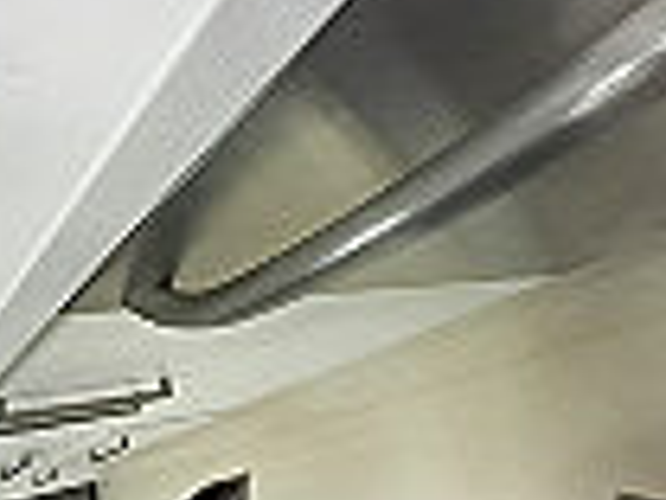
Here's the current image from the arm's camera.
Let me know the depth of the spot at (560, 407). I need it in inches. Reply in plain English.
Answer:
In this image, the depth of the spot at (560, 407) is roughly 38.6 inches.
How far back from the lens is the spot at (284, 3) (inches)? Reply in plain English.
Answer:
From the viewpoint of this photo, the spot at (284, 3) is 7.1 inches away.
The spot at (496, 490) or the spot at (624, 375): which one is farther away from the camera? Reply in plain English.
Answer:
In terms of distance to the camera, between the spot at (496, 490) and the spot at (624, 375) the larger belongs to the spot at (496, 490).
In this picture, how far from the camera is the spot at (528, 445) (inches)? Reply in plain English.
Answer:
The distance between the lens and the spot at (528, 445) is 40.4 inches.
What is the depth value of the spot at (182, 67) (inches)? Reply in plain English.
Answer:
Seen from the camera, the spot at (182, 67) lies at a depth of 7.8 inches.
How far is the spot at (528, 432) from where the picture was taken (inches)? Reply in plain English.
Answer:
From where the picture was taken, the spot at (528, 432) is about 40.4 inches away.
